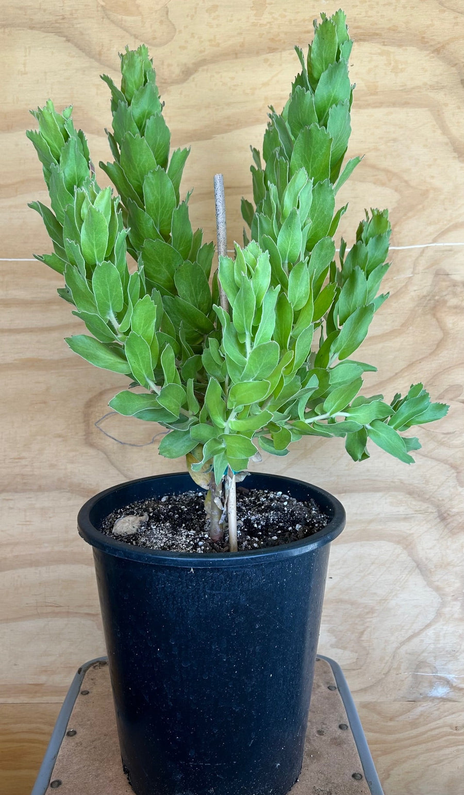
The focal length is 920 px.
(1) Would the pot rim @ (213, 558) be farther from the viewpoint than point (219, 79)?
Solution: no
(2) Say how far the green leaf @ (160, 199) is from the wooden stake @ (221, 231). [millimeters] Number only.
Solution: 71
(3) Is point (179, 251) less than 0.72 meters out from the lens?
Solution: no
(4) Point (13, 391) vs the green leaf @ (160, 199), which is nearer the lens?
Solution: green leaf @ (160, 199)
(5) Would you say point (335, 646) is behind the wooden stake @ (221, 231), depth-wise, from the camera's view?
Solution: yes
